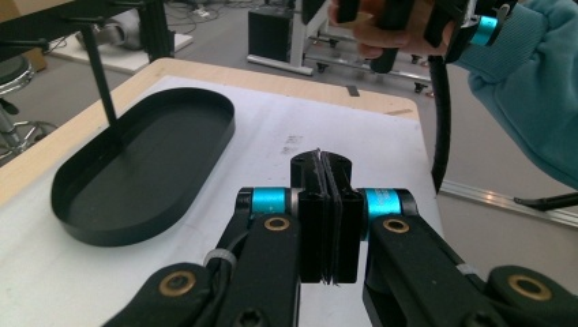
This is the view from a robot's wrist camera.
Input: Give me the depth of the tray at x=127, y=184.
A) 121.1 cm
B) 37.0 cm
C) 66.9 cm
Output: B) 37.0 cm
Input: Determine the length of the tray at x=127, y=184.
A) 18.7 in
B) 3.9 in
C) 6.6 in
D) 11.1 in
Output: D) 11.1 in
